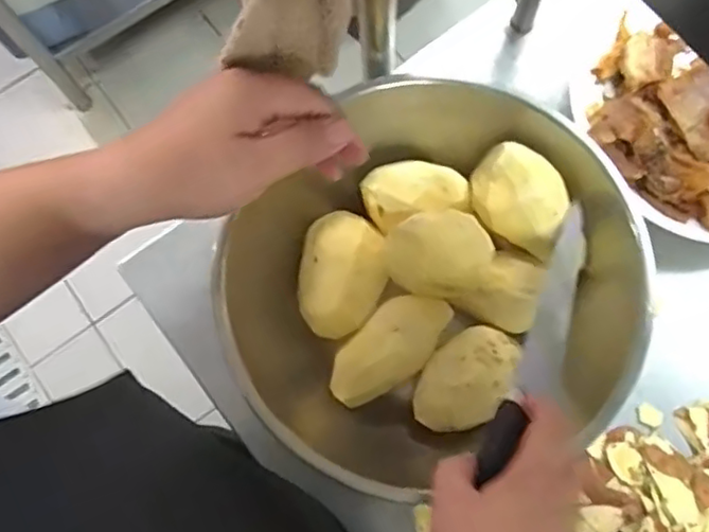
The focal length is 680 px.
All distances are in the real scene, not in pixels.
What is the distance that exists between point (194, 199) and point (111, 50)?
1.419 m

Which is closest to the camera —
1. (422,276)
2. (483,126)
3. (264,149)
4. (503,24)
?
(264,149)

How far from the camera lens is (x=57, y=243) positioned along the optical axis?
1.270 ft

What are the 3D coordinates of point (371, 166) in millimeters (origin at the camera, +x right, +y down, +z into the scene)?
(15, -83, 566)

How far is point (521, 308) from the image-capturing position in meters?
0.523

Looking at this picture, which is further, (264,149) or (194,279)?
(194,279)

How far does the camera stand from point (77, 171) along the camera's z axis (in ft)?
1.226

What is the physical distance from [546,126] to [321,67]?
0.194 m

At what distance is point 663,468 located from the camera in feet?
1.744

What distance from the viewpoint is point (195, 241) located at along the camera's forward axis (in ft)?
2.001

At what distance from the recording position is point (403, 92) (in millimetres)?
531

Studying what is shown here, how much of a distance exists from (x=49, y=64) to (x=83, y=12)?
0.456 ft

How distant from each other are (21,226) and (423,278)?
0.261 metres

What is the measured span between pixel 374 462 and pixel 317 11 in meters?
0.334

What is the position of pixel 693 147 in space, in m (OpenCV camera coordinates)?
(0.302, -0.105, 0.586)

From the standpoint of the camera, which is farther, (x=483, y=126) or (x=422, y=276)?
(x=483, y=126)

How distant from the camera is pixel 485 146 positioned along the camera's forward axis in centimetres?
55.9

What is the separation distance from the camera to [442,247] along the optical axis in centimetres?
47.2

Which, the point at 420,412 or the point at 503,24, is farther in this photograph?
the point at 503,24

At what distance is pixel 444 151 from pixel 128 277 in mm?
296

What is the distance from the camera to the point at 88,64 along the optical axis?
1.638 metres

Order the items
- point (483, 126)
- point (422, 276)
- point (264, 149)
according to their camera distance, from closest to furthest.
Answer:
point (264, 149) < point (422, 276) < point (483, 126)

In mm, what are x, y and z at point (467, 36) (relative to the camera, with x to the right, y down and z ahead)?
(116, -235, 687)
